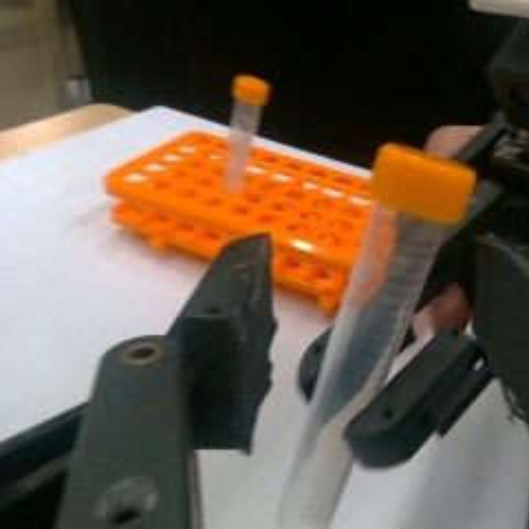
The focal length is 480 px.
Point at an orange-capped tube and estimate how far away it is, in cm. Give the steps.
Position in the image: (250, 89)
Edge pixels: (239, 193), (251, 77)
Apparent span = √((251 − 239)² + (193 − 77)²) = 117 px
Real span ≈ 8.2 cm
Depth = focal length × real span ÷ apparent span = 480 × 8.2 ÷ 117 = 33.6 cm
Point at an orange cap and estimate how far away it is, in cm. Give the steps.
Position in the image: (422, 184)
Edge pixels: (411, 214), (430, 156)
Apparent span = √((430 − 411)² + (214 − 156)²) = 61 px
Real span ≈ 1.2 cm
Depth = focal length × real span ÷ apparent span = 480 × 1.2 ÷ 61 = 9.4 cm
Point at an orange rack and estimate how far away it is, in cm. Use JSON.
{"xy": [300, 201], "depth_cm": 35.9}
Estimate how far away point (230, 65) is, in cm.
127.2
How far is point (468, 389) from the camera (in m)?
0.13
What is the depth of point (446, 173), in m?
0.09
